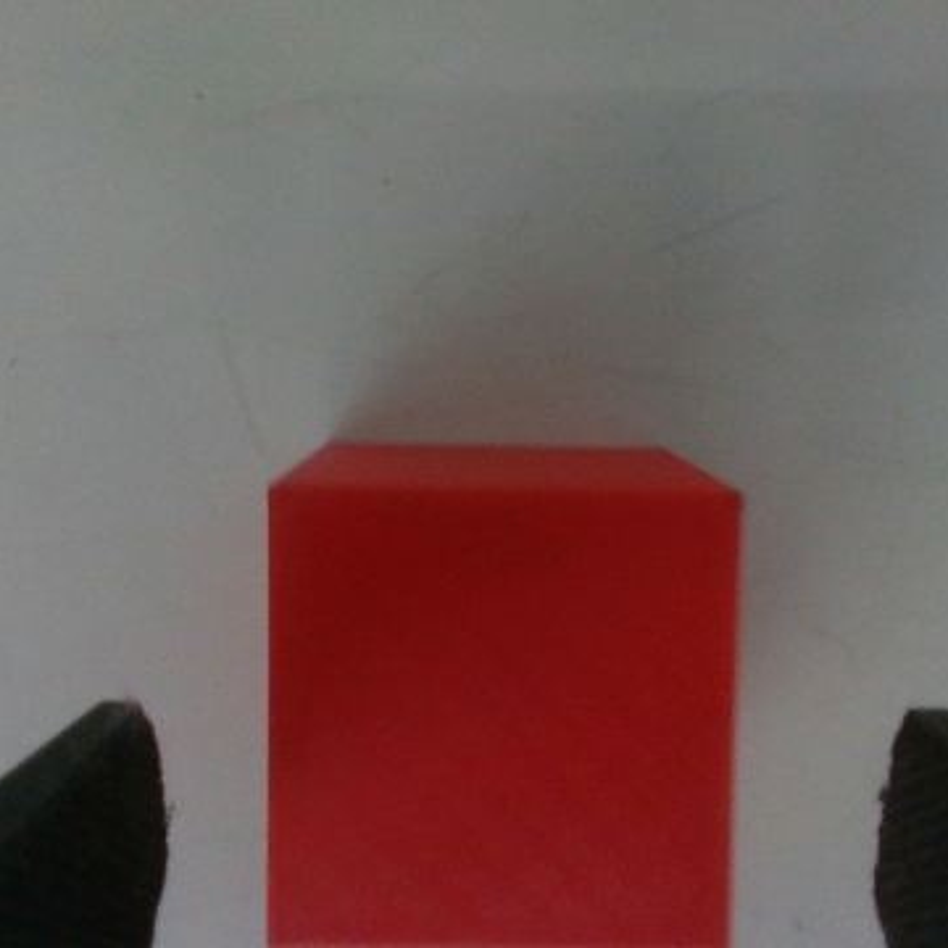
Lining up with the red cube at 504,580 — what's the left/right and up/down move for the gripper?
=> Left by 0.1 in, up by 0.6 in
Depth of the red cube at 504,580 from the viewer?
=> 5.2 in
